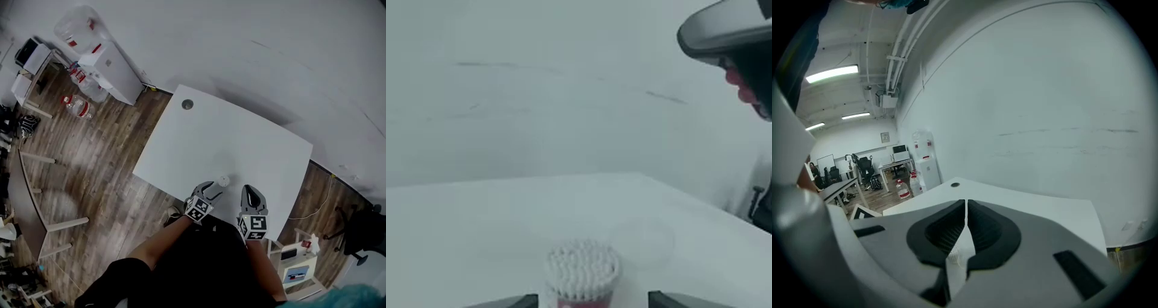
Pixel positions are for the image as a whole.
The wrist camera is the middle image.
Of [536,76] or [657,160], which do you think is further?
[657,160]

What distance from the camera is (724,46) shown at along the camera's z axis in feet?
0.361

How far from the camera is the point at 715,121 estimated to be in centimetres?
111.1

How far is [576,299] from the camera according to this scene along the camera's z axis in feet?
0.334

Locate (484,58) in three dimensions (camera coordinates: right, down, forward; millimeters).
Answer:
(-287, -296, 598)

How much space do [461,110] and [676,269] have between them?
68.1 cm

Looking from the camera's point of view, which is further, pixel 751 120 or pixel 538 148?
pixel 751 120

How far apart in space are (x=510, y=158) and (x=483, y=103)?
19.5 cm

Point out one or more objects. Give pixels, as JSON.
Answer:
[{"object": "white worktop", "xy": [406, 246]}]

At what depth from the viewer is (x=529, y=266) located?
22.3 centimetres

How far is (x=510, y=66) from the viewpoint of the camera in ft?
2.079

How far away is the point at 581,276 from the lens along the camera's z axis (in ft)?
0.357

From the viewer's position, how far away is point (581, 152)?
0.795 meters

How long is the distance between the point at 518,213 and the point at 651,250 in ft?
0.765

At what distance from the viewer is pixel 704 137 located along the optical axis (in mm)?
1095

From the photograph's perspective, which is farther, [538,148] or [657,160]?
[657,160]

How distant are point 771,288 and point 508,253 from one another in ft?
1.227

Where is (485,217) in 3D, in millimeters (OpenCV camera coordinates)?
(-159, 103, 321)
